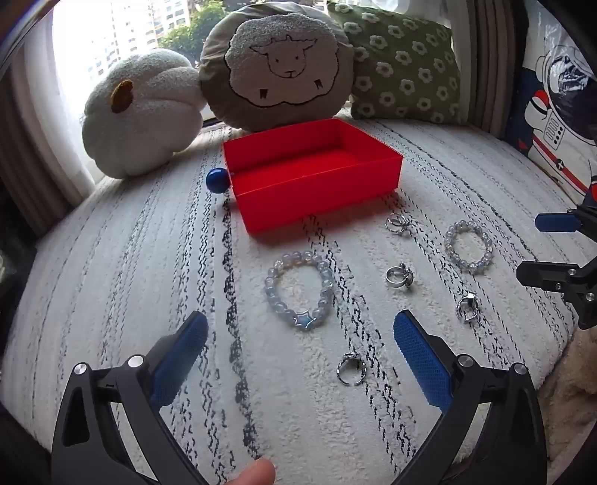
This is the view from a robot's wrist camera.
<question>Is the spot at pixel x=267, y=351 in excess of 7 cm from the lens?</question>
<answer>Yes.</answer>
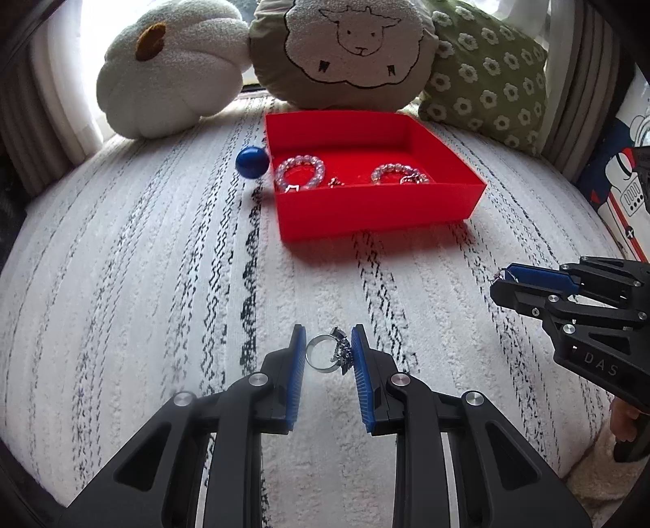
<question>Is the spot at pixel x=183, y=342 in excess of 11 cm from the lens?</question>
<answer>Yes.</answer>
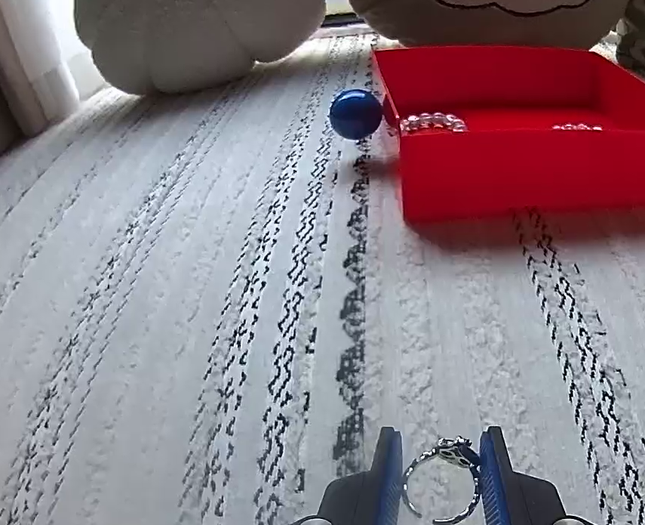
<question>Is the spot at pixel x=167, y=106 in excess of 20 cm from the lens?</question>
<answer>Yes.</answer>
